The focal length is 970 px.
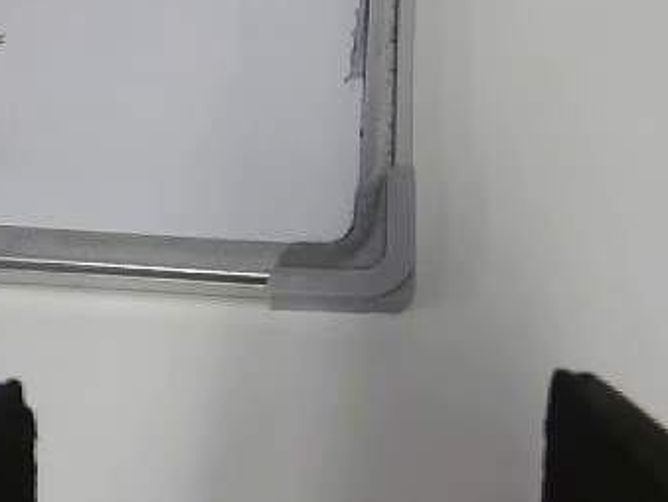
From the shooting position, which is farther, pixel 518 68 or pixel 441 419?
pixel 518 68

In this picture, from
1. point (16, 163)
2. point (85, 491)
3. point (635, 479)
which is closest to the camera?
point (635, 479)

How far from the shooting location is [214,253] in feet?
1.02

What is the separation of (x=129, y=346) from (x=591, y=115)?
0.585 feet

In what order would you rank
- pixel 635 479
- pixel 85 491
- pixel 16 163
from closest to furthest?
pixel 635 479 < pixel 85 491 < pixel 16 163

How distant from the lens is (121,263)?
1.011 feet

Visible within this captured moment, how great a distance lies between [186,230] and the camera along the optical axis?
318 millimetres

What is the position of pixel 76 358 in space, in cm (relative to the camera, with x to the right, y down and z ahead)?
(-8.2, 3.4, 30.6)

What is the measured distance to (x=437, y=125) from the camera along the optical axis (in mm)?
342

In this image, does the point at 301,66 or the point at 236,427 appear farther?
the point at 301,66

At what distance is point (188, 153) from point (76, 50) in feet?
0.19

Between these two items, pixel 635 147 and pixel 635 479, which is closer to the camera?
pixel 635 479

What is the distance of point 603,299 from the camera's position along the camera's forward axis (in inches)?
12.62

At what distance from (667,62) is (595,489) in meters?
0.28

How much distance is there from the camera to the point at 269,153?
1.084 ft

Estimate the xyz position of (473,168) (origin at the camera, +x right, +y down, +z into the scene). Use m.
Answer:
(0.048, -0.028, 0.336)

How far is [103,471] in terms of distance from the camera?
29.4 centimetres

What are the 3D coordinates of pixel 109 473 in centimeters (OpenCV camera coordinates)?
(-6.8, 6.8, 29.4)

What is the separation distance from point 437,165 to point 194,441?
124mm

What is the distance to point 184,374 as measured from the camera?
30.6cm

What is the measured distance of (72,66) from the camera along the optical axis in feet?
1.12

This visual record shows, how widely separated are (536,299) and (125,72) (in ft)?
0.53

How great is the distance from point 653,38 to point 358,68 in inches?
4.26
